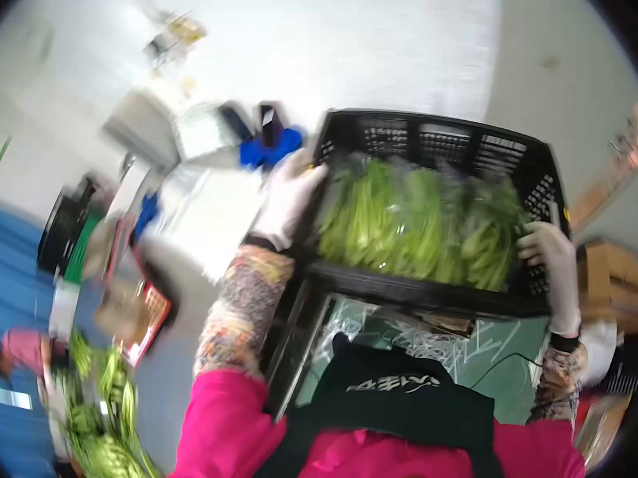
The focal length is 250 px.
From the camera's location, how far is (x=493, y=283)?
1.427 ft

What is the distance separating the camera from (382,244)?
0.555 meters

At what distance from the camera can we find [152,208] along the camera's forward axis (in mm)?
842

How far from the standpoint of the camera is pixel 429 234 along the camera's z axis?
531 millimetres

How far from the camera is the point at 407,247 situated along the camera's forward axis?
1.786 feet

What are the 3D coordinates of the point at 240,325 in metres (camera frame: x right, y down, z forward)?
(-0.100, 0.112, 0.291)

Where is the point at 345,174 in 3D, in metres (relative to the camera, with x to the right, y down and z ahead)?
(0.069, -0.165, 0.606)

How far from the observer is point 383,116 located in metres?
0.522

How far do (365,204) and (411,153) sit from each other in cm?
19.5

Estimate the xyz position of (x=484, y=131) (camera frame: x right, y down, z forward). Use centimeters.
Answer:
(39.9, -25.3, 44.1)

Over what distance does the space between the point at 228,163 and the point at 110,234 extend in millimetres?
625

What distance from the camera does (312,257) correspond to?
0.574 meters

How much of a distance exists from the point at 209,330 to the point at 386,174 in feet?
1.803

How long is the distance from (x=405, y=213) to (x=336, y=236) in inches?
7.10

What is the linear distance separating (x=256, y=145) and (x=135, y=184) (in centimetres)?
75.0

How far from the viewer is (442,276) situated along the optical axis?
1.611 feet

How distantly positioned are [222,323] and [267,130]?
621 mm

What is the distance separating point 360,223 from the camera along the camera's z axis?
56.9 centimetres

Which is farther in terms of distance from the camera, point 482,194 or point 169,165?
point 169,165
